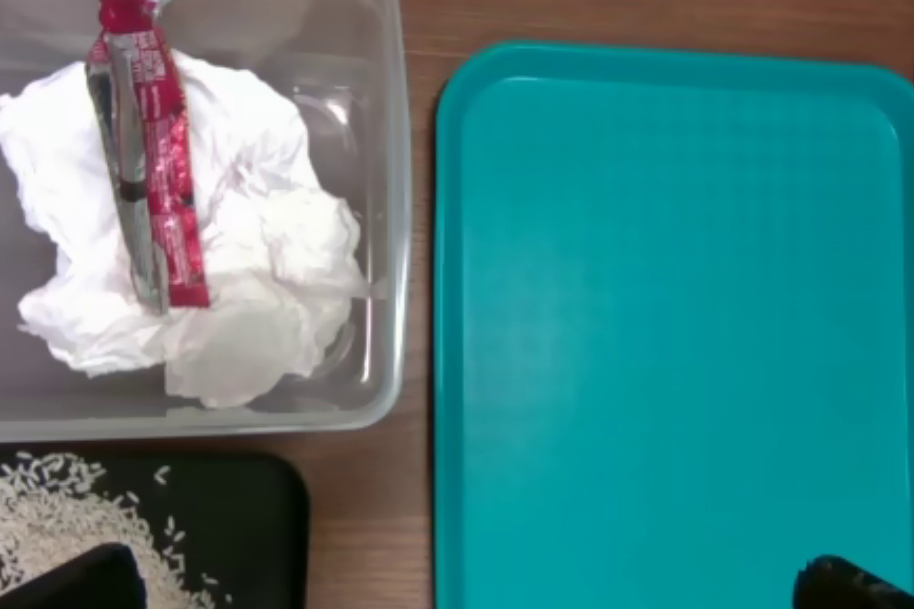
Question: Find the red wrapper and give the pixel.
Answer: (152, 140)

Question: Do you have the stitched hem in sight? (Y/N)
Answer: N

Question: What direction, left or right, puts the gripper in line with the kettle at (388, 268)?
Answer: No kettle in view, so I can't say.

